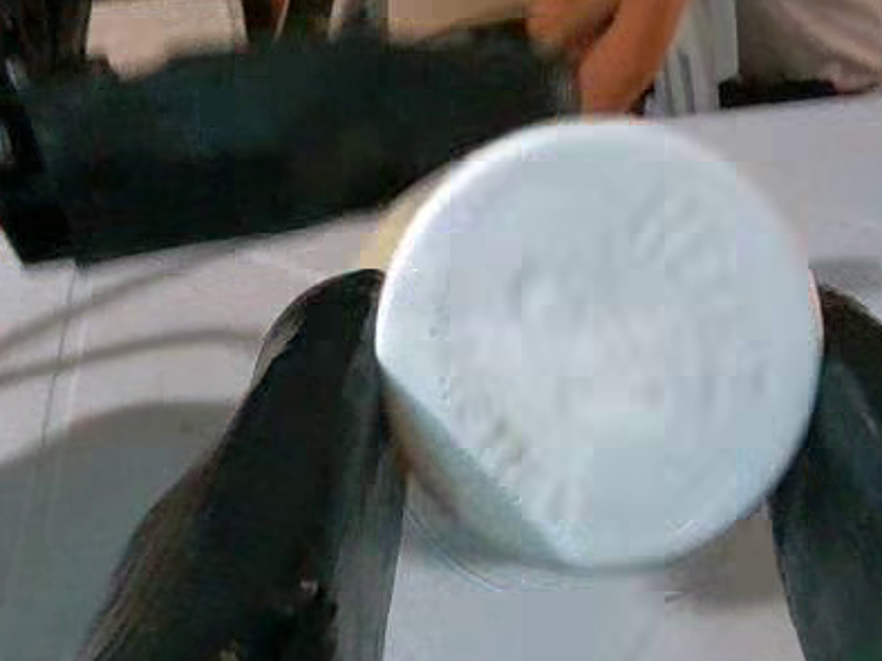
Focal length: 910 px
[request] What's the z-distance of the white cap from the camera? Reply in plain English.
[reply] I'd say 3.1 in.
[request] Verify: width of the white cap > 4 in? Reply YES or NO.
[reply] NO
